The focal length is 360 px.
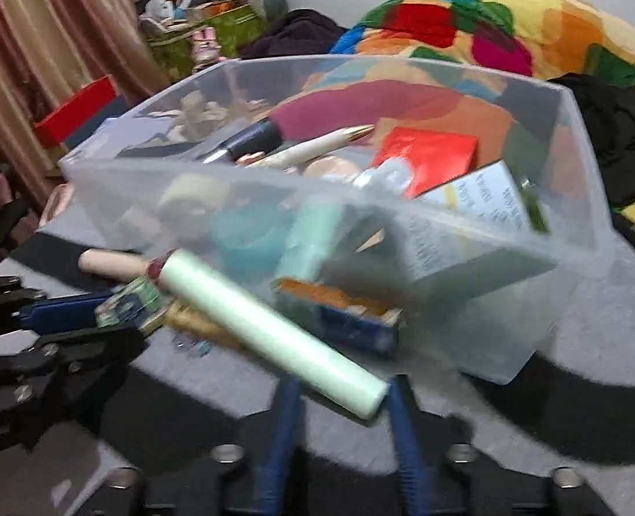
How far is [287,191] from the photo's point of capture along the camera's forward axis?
4.01 inches

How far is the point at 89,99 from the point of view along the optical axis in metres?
0.865

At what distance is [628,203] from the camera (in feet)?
1.107

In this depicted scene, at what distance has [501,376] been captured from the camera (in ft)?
0.381

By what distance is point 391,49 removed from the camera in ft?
1.923

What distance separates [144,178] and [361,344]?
0.366ft

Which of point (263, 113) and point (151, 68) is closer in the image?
point (263, 113)

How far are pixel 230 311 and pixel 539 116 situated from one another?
20.0 cm

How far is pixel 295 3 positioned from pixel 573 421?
1974mm

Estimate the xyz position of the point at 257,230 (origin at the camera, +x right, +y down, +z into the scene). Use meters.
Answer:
(-0.021, -0.010, 0.125)

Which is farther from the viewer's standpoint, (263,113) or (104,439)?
(263,113)

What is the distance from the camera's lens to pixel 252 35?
147.1 cm

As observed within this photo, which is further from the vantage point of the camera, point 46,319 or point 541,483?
point 46,319

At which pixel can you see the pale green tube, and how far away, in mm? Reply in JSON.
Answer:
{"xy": [278, 332], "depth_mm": 126}

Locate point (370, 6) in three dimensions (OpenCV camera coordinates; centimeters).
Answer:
(22.6, -120.8, 137.3)

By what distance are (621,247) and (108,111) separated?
1.242 meters

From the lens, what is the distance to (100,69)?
136.6 centimetres

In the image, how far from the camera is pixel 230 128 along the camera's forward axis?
28.3cm
